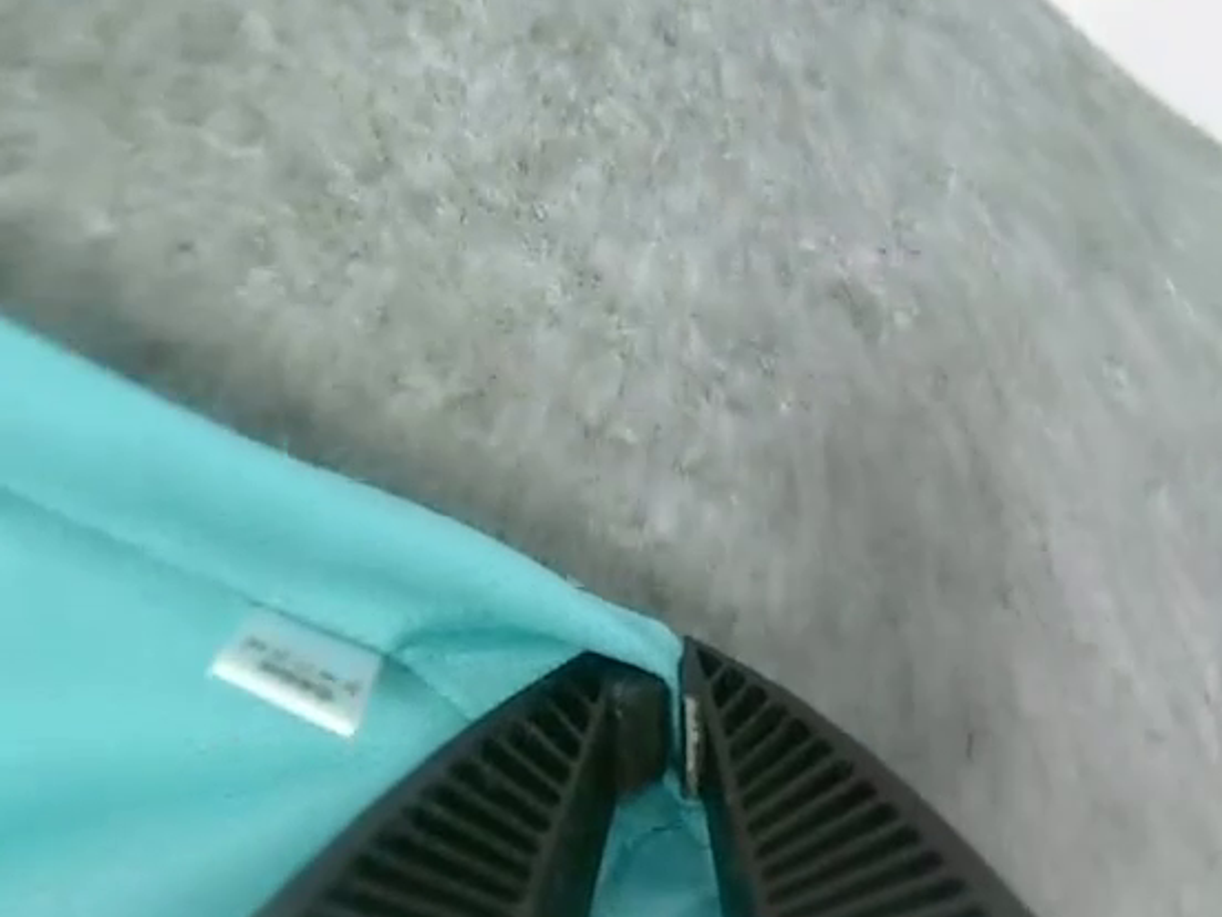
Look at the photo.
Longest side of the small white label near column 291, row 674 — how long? About 0.017 metres.
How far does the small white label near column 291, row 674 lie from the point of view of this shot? Around 0.120 metres.
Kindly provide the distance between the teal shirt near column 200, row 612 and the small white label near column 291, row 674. Close to 0.013 metres.
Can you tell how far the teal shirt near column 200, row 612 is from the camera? It's roughly 0.118 metres from the lens.
